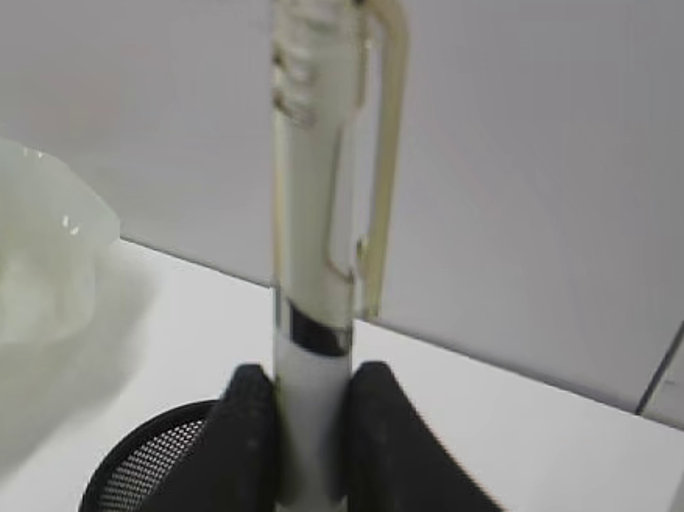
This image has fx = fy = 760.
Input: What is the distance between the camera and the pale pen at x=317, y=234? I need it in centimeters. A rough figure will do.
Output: The pale pen at x=317, y=234 appears at a camera distance of 10 centimetres.
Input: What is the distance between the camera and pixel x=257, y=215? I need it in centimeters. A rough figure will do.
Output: Pixel x=257, y=215 appears at a camera distance of 43 centimetres.
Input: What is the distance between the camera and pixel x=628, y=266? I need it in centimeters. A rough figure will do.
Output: Pixel x=628, y=266 appears at a camera distance of 36 centimetres.
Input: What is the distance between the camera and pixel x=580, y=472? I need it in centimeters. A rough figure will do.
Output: Pixel x=580, y=472 appears at a camera distance of 36 centimetres.
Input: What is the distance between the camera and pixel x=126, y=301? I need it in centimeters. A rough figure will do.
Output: Pixel x=126, y=301 appears at a camera distance of 44 centimetres.
